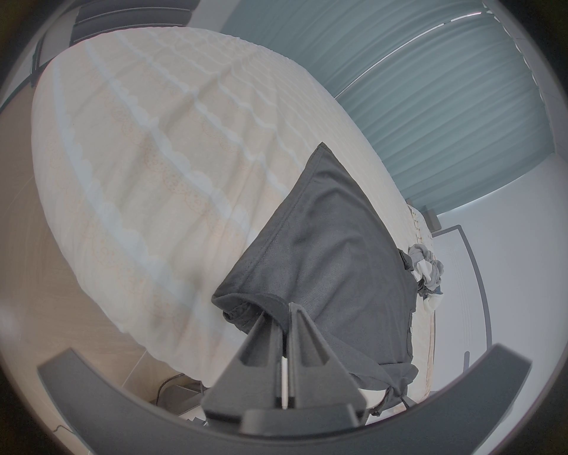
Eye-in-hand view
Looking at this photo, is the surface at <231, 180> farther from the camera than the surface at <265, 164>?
No.
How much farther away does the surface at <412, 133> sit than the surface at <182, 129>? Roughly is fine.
91 cm.
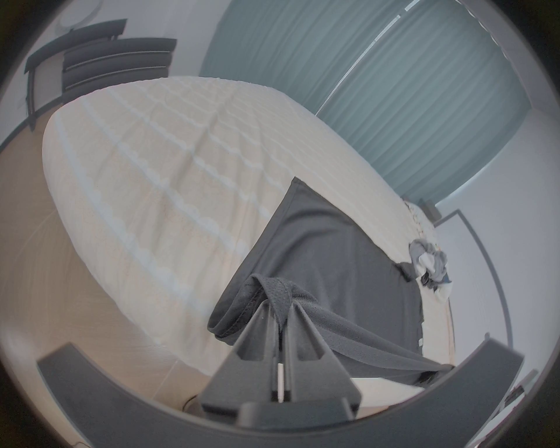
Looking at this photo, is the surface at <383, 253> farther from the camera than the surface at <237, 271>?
Yes.
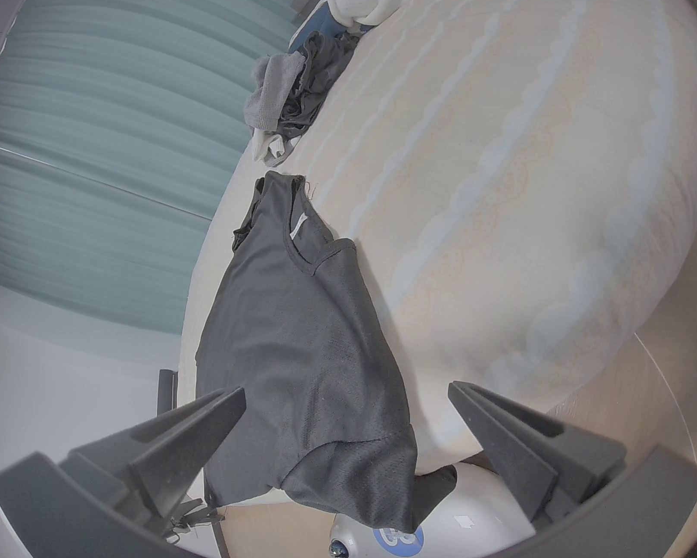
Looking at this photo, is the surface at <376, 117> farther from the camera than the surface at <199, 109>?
No.
